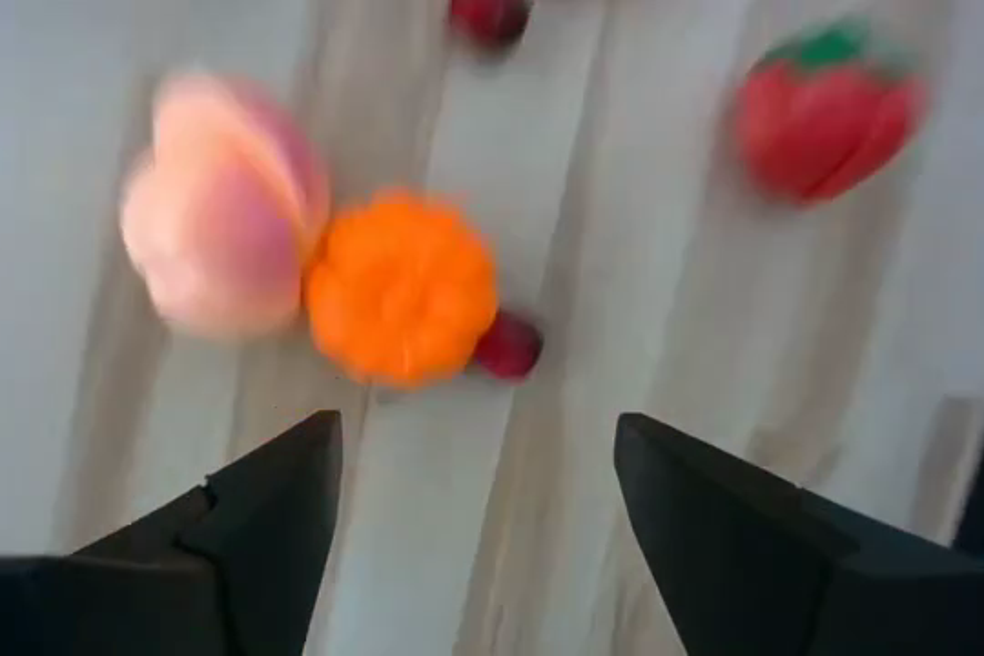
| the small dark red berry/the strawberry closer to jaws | The small dark red berry. |
